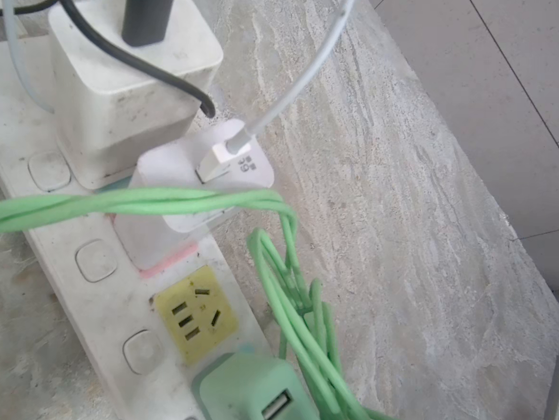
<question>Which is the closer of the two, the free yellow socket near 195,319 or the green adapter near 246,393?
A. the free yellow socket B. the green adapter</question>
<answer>B</answer>
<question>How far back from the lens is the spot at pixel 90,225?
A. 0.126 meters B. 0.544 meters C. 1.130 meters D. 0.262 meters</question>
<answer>A</answer>
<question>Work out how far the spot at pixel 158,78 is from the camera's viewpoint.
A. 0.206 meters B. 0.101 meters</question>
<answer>B</answer>
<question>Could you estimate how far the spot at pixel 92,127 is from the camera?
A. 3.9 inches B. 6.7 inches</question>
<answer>A</answer>
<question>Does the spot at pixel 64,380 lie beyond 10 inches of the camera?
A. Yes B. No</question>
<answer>B</answer>
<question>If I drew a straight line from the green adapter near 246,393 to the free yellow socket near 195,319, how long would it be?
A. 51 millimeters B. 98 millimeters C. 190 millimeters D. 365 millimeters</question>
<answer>A</answer>
